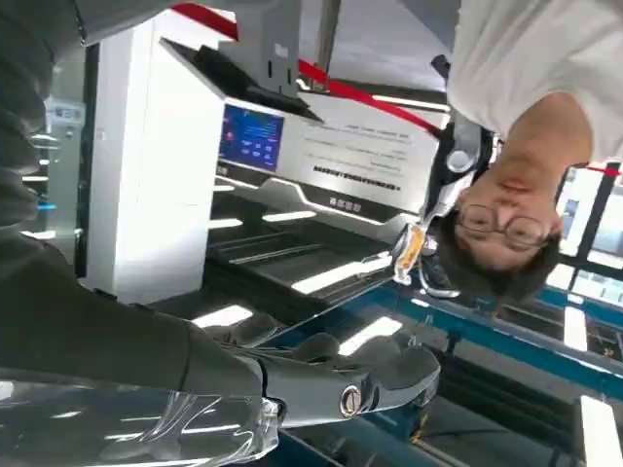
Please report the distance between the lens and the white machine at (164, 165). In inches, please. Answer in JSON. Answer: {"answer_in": 127.8}
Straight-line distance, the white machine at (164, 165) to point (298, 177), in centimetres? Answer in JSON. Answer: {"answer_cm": 413.4}
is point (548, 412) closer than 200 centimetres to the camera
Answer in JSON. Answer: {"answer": false}
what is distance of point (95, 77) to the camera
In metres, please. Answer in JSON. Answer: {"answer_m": 3.022}
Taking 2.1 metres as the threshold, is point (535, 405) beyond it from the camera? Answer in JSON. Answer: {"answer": true}
